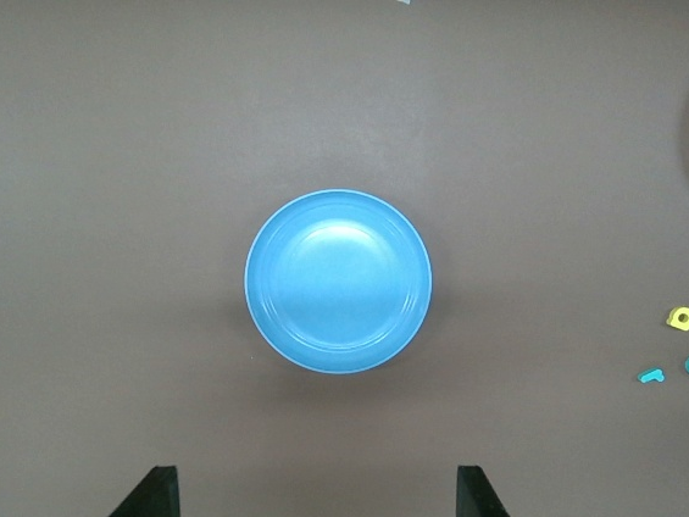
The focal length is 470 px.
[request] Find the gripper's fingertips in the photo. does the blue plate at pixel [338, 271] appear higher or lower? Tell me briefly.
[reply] In the photo, the blue plate at pixel [338, 271] appears higher than the gripper's fingertips.
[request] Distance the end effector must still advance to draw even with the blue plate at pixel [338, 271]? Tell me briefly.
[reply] The blue plate: 35.8 centimetres.
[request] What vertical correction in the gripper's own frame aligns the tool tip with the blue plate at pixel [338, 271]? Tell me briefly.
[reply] The gripper should go 6.0 centimetres up.
